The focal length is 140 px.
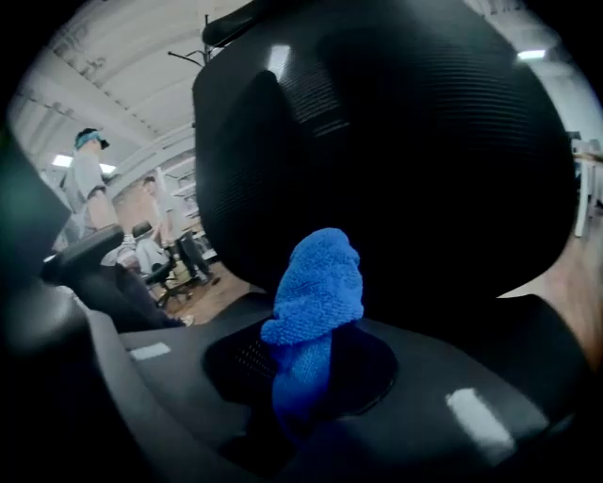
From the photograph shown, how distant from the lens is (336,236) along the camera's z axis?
90 millimetres

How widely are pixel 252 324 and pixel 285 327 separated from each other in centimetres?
1.7

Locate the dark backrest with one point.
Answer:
(377, 152)

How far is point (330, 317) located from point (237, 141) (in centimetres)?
19.2

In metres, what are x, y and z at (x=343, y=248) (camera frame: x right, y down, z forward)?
(0.025, 0.005, 0.086)

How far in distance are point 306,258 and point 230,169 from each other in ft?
0.49

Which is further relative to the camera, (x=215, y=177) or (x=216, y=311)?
(x=216, y=311)

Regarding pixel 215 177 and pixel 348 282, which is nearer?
pixel 348 282

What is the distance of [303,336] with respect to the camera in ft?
0.21

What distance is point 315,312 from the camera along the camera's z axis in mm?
69

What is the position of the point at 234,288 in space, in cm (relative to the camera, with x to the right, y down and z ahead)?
(-71.4, 49.5, 133.7)

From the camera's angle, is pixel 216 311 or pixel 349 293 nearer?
pixel 349 293

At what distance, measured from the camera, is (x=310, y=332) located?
0.212ft

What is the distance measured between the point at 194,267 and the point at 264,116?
2347 mm

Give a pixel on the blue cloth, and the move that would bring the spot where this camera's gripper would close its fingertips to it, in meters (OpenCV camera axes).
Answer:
(316, 293), offset (0.014, -0.024, -0.033)

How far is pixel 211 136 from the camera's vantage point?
14.8 cm

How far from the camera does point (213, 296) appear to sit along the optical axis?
1.28 meters

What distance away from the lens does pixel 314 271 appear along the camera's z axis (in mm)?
80

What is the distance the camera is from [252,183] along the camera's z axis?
5.82 inches
